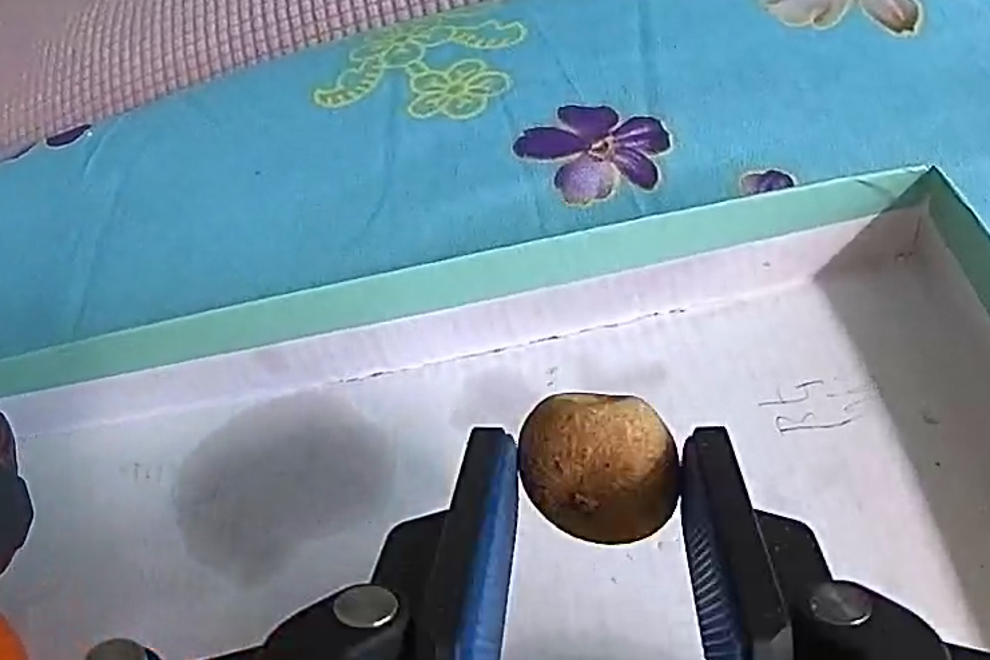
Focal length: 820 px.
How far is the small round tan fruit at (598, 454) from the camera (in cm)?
12.5
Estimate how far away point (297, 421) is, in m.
0.194
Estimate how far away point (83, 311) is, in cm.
23.2
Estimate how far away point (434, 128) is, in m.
0.267
